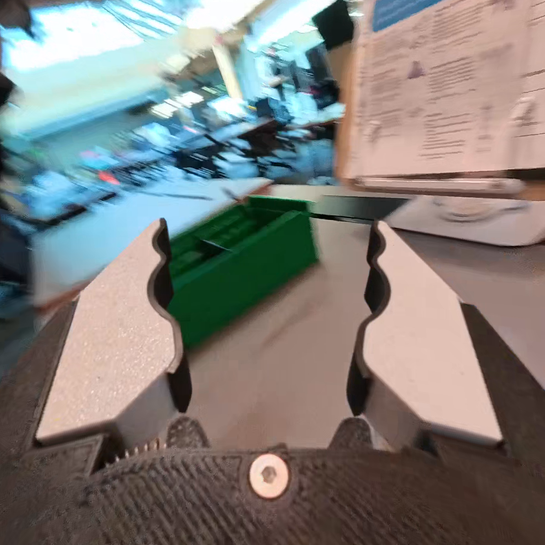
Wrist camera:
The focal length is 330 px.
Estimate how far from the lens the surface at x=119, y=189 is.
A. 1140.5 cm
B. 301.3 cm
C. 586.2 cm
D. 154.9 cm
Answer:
B
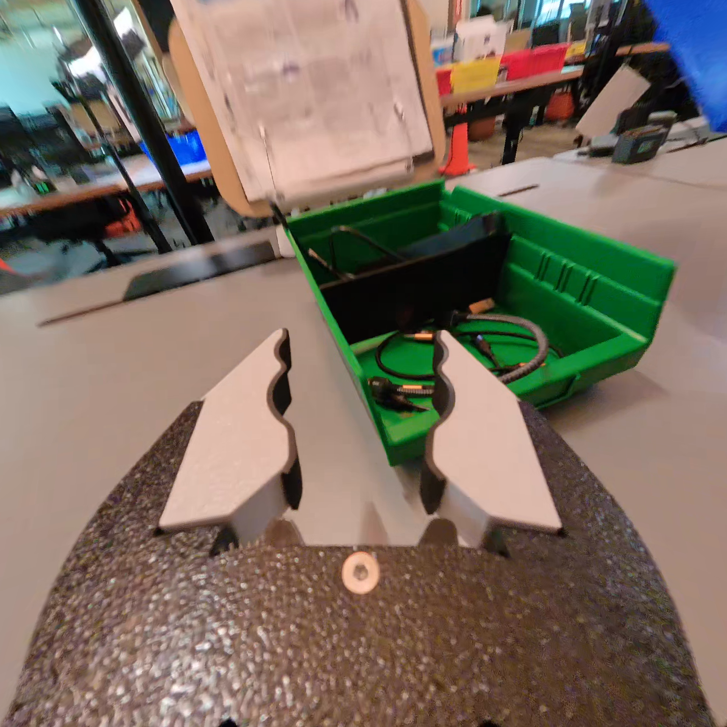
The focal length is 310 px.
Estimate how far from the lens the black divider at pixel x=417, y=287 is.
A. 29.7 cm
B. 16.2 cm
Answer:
A
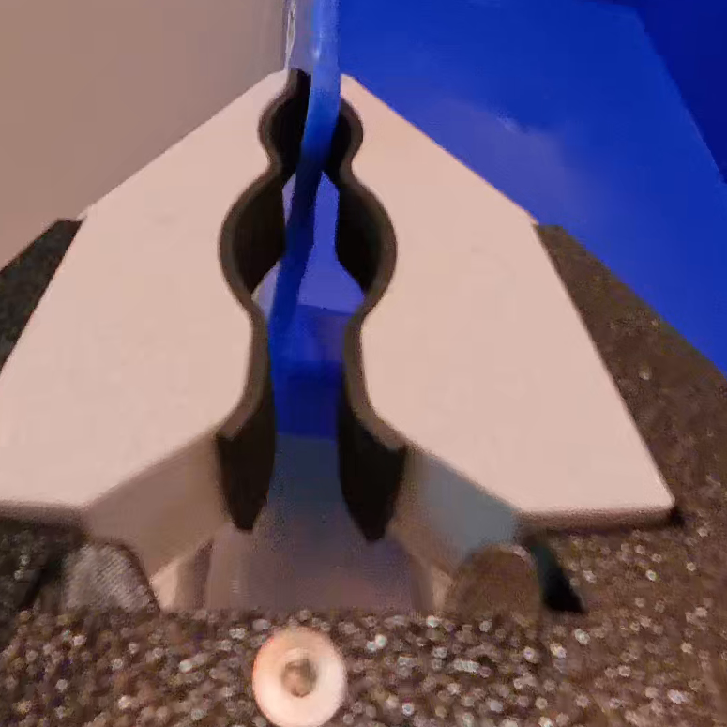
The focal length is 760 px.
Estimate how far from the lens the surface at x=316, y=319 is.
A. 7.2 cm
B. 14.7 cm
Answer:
B
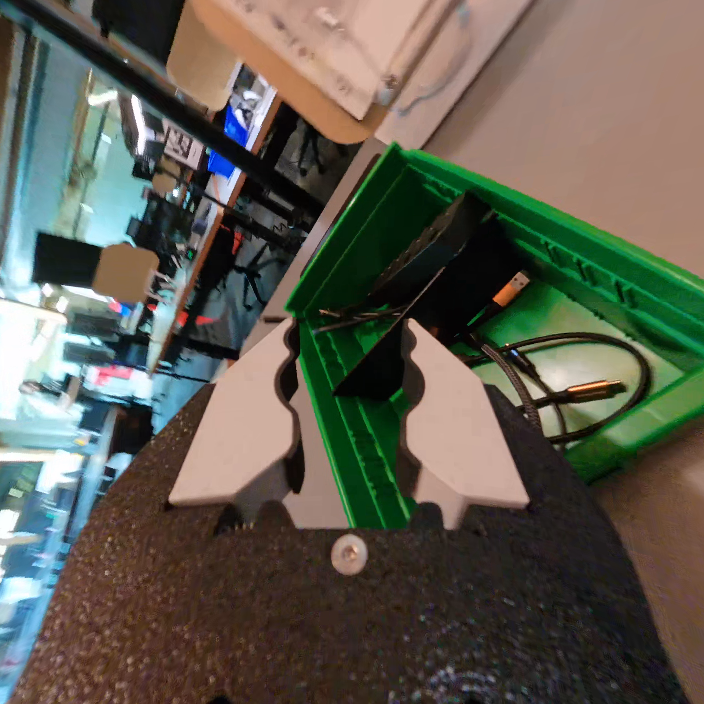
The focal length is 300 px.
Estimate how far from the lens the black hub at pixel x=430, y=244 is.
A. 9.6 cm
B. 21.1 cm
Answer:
B
